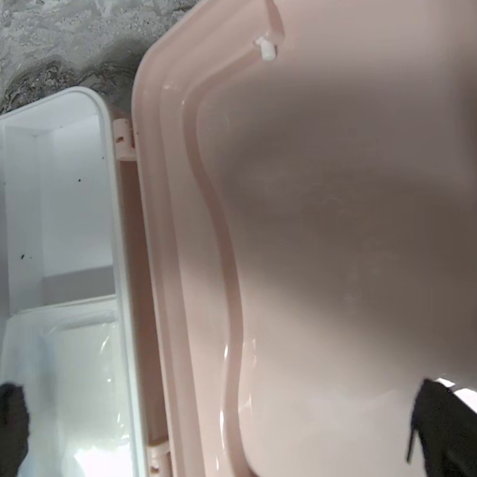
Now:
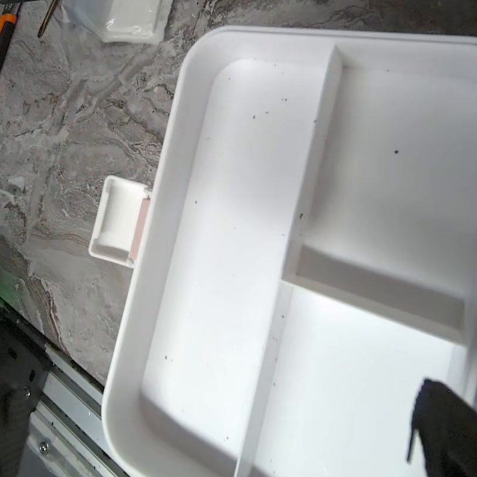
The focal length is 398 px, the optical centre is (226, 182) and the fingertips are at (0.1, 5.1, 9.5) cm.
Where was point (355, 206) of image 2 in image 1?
[60, 232]
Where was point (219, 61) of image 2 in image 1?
out of view
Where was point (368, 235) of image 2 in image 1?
[73, 248]
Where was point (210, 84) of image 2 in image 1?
out of view
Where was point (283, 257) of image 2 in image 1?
[10, 297]
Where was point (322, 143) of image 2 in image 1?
[32, 196]
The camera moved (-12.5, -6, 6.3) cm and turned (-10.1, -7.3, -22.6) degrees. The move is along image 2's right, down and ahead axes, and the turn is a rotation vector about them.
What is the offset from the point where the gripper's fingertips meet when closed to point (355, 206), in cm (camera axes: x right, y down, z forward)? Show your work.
Same point in image 1: (60, 232)
Lens distortion: small
Without the rotation = (60, 232) rotated by (10.1, 7.3, 22.6) degrees = (122, 107)
Shift in x = 122 - 355 = -233 px
Pixels from centre = 122 - 226 = -104 px
Depth = (focal length * move right - pixels from centre * move ahead) / shift = (398 * (-12.5) - (-104) * 6.3) / (-233) = (-4975 - (-655.2)) / (-233) = -4319.8 / (-233) = 18.5 cm
Right of the camera = (x - centre x) * depth / focal length = (355 - 226) * 18.5 / 398 = 6.0 cm
Down from the camera = (y - centre y) * depth / focal length = (206 - 182) * 18.5 / 398 = 1.1 cm
Offset = (right, down, depth) - fingertips = (6.0, 1.1, 18.5) - (0.1, 5.1, 9.5) = (5.9, -4.0, 9.0) cm
Between the fingers? no
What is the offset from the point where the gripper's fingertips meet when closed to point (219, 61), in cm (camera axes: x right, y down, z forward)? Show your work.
Same point in image 1: out of view, so can't triangulate
Estimated depth ≈ 22.9 cm
Right of the camera ≈ -0.4 cm
Down from the camera ≈ -6.5 cm
Offset = (right, down, depth) - fingertips = (-0.4, -6.5, 22.9) - (0.1, 5.1, 9.5) = (-0.5, -11.6, 13.4) cm
Between the fingers? no
